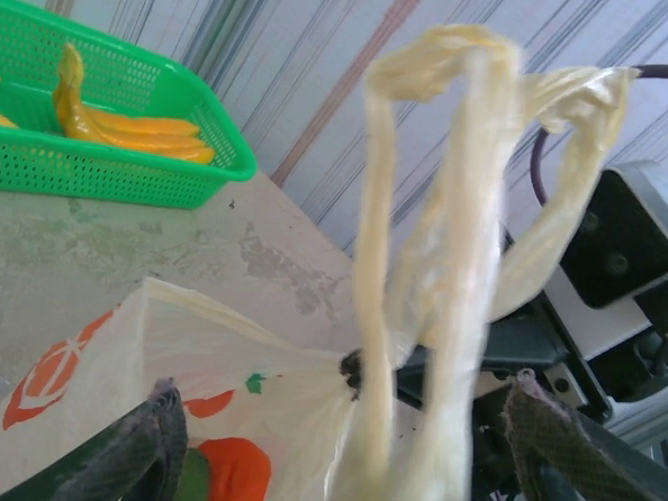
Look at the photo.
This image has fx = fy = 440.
Subtracting the depth of pixel 210,200 from that of pixel 198,63 gives 20.2 centimeters.
Between pixel 572,300 and pixel 88,172, the lens is nearest to pixel 572,300.
Along the optical axis, pixel 206,163 is offset behind pixel 538,320 by 42.9 centimeters.
From the look of it, pixel 145,64 is 63.7 centimeters from the camera.
